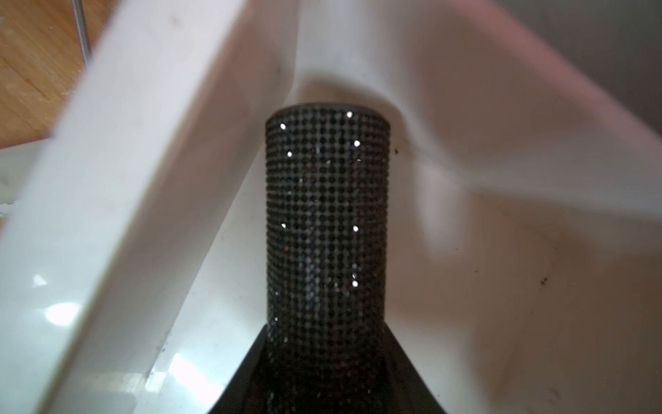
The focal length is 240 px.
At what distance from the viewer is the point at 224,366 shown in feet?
0.33

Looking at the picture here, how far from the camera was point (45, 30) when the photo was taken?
19.2cm

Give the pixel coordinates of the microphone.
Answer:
(327, 213)

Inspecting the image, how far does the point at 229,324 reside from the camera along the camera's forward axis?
0.333 ft

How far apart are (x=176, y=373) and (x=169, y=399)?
0.01 m

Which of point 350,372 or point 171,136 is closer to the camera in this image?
point 171,136

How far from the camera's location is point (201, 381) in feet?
0.33

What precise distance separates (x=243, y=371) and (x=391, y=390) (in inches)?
1.47

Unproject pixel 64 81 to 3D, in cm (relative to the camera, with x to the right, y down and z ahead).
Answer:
(-23.4, -10.3, 19.9)

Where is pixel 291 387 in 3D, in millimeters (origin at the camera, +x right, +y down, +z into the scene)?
(-11, 45, 64)

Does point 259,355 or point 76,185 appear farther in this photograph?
point 259,355

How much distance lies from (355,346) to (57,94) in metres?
0.31

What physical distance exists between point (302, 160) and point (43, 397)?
61 millimetres

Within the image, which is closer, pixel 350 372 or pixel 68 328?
pixel 68 328

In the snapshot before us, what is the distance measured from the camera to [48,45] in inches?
7.62

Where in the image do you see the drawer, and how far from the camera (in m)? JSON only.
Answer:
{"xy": [133, 184], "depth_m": 0.038}

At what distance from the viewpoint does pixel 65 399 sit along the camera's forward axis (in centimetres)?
4.6

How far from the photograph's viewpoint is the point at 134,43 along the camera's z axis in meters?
0.04

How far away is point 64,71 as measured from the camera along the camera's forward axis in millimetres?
199
